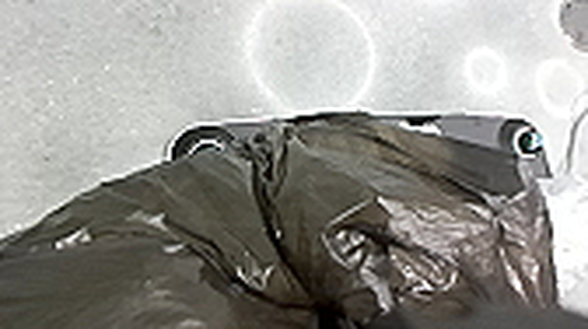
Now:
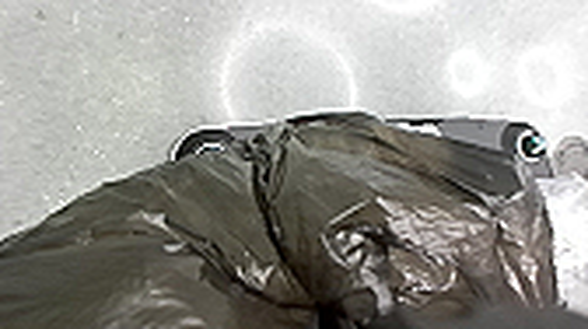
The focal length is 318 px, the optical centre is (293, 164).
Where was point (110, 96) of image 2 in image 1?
[111, 91]
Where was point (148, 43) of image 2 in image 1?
[158, 43]
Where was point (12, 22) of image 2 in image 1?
out of view
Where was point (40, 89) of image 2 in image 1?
[43, 73]
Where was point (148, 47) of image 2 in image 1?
[157, 46]
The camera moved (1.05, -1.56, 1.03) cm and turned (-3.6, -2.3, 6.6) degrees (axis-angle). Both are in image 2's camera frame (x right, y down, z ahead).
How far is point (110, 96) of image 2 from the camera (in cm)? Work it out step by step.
Same point in image 1: (111, 91)
Lens distortion: small
With the camera's turn undone = (111, 91) rotated by (3.6, 2.3, -6.6) degrees = (117, 92)
Shift in x = 117 - 110 = 7 px, too small to triangulate
Estimated depth: about 68.7 cm
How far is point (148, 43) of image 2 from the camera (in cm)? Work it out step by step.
Same point in image 1: (158, 43)
Lens distortion: small
With the camera's turn undone = (158, 43) rotated by (3.6, 2.3, -6.6) degrees = (156, 38)
Shift in x = 156 - 148 = 8 px, too small to triangulate
Estimated depth: about 71.7 cm
